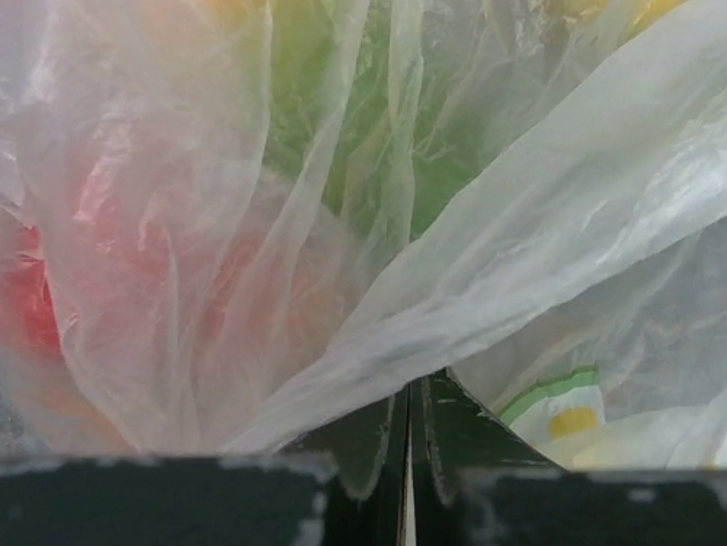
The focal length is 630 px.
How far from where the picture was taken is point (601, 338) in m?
0.20

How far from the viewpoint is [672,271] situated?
0.20m

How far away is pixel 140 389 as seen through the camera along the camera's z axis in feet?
0.54

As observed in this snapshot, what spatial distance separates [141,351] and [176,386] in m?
0.01

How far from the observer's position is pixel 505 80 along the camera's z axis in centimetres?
18.2

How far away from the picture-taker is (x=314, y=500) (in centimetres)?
3.4

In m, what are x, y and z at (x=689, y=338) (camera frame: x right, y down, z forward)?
(0.110, 0.022, 0.203)

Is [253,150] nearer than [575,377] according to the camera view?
Yes

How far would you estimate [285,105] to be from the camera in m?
0.17

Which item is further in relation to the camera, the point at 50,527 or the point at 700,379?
the point at 700,379

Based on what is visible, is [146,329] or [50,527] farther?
[146,329]

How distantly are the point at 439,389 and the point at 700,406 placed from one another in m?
0.14

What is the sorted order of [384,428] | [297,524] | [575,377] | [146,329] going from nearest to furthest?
[297,524], [384,428], [146,329], [575,377]

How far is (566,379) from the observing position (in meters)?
0.20

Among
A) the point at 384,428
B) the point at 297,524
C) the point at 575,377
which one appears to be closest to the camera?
the point at 297,524

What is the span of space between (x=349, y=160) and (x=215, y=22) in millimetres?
50

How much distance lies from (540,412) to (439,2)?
12.8cm

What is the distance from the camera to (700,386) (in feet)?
0.67

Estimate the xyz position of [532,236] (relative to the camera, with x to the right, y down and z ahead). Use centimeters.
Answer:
(3.5, -0.7, 12.7)

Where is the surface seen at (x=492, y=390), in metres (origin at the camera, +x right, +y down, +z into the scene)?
(0.041, 0.037, 0.196)

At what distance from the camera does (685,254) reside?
20.3 centimetres

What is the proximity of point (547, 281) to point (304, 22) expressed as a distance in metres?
0.10

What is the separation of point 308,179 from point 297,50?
3.6 centimetres
